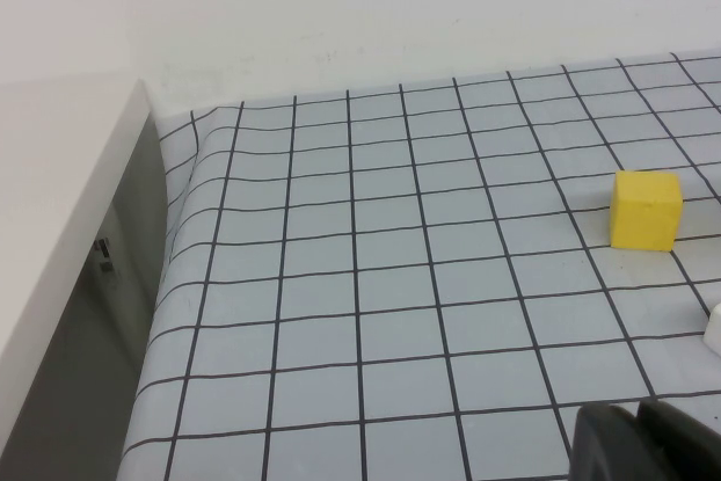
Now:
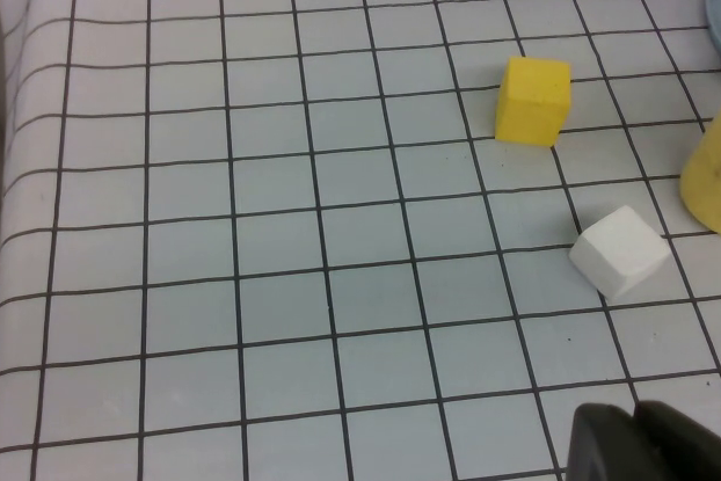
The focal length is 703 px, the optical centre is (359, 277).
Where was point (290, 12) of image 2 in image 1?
[410, 165]
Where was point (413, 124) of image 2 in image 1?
[527, 239]
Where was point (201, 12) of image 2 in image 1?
[333, 168]
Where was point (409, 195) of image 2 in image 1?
[528, 293]
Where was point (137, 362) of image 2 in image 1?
[262, 435]
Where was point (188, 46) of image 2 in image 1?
[321, 193]
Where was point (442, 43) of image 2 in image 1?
[550, 179]
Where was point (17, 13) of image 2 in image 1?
[182, 185]
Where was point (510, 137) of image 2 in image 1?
[626, 243]
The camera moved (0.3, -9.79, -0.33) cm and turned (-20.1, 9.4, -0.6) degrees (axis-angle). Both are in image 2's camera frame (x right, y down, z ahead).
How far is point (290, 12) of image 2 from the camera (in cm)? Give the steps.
Same point in image 1: (410, 165)
Lens distortion: small
Corrected for the turn = (410, 165) rotated by (20.1, -9.4, 0.6) degrees = (295, -116)
Disparity in y = -116 - 12 = -128 px
Pixels from centre = -116 - 277 = -393 px
Depth = (focal length * move down - pixels from centre * move ahead) / disparity = (703 * (-9.79) - (-393) * (-0.33)) / (-128) = (-6882.37 - 129.69) / (-128) = -7012.06 / (-128) = 54.8 cm
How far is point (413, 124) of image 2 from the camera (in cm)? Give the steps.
Same point in image 1: (527, 239)
Lens distortion: small
Corrected for the turn = (527, 239) rotated by (20.1, -9.4, 0.6) degrees = (418, -19)
Disparity in y = -19 - 124 = -143 px
Pixels from centre = -19 - 277 = -296 px
Depth = (focal length * move down - pixels from centre * move ahead) / disparity = (703 * (-9.79) - (-296) * (-0.33)) / (-143) = (-6882.37 - 97.68) / (-143) = -6980.05 / (-143) = 48.8 cm
